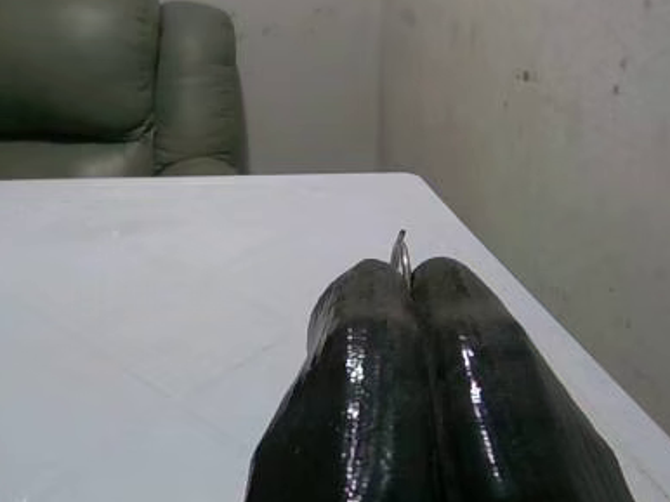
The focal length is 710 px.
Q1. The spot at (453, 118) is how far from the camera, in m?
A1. 1.149 meters

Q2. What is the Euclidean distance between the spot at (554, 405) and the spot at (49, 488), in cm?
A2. 30.3 centimeters

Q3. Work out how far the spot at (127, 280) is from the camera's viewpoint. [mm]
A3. 541 millimeters

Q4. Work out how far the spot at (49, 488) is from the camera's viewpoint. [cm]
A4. 31.5 centimeters

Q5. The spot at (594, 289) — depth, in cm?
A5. 69.9 centimeters

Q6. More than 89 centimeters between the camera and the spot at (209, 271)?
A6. no

